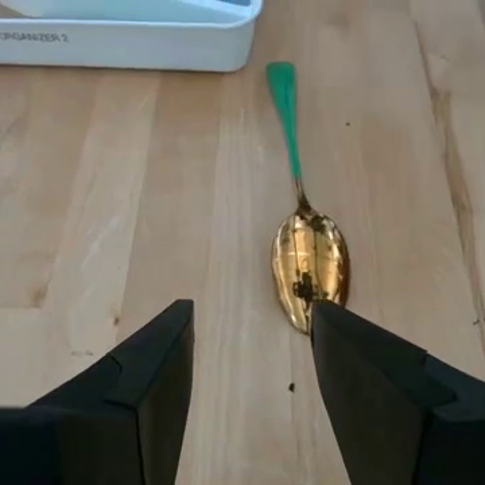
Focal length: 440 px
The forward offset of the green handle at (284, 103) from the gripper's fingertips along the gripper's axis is 21.6 centimeters.
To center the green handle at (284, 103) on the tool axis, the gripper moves 3.6 centimeters to the right and 4.6 centimeters up.
